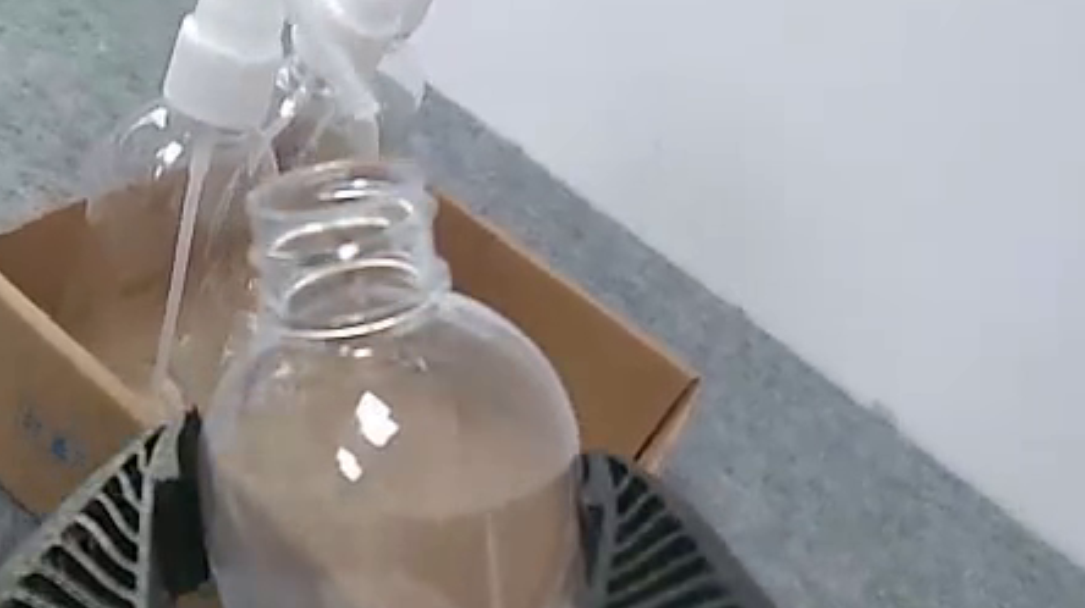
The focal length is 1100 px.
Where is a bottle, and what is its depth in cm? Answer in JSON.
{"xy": [389, 433], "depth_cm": 11.4}
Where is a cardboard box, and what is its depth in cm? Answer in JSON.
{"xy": [20, 396], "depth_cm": 25.3}
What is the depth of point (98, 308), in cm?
32.1
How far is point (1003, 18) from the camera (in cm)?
39.7
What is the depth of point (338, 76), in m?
0.270
